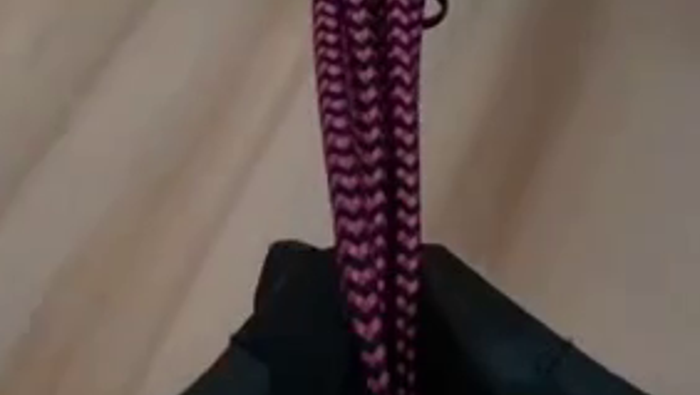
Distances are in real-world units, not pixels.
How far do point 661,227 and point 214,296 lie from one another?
15.7 cm

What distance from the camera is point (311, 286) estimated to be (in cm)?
9.1

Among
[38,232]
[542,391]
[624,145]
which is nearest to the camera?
[542,391]

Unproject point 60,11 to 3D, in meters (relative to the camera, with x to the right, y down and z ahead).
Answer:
(-0.090, -0.058, 0.241)

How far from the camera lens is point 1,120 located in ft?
0.75

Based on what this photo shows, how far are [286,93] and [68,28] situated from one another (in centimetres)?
7.0

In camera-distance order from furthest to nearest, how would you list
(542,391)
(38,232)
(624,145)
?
1. (624,145)
2. (38,232)
3. (542,391)

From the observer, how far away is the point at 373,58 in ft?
0.31

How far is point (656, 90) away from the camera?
0.30 meters

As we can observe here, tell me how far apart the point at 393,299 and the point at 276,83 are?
175mm

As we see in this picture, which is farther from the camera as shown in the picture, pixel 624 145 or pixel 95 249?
pixel 624 145

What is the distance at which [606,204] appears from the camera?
0.918 ft

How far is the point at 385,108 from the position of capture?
0.10m

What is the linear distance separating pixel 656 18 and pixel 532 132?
79 mm

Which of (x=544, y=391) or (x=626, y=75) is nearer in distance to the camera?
(x=544, y=391)

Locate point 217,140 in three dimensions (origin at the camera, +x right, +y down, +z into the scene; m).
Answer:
(-0.041, -0.018, 0.245)

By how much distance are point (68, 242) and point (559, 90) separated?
6.85 inches

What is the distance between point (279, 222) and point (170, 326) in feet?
0.15

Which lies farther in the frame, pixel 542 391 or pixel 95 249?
pixel 95 249

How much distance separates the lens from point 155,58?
246 mm

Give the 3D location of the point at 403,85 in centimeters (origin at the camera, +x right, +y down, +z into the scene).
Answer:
(0.6, -1.3, 9.6)

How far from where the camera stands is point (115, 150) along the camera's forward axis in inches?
9.25

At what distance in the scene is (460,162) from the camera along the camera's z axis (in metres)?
0.27
